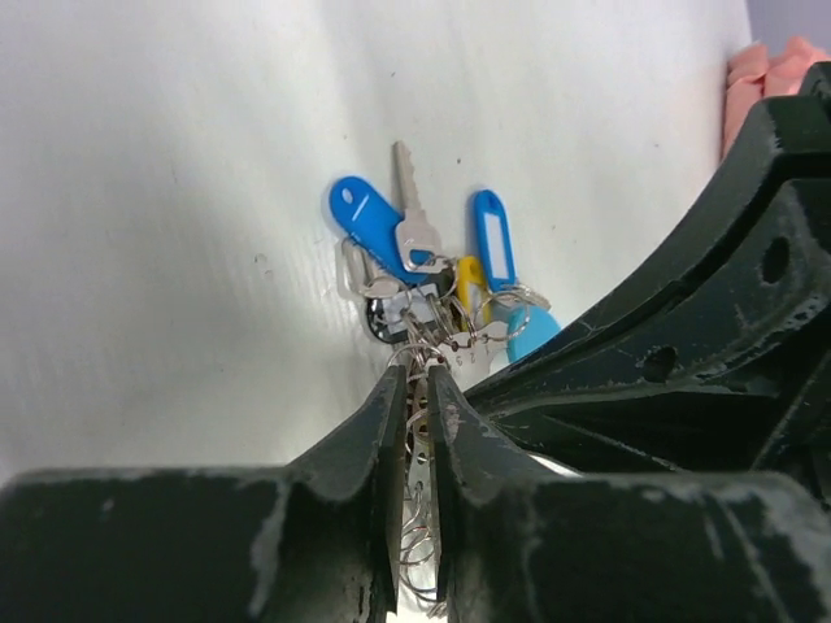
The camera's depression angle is 49 deg.
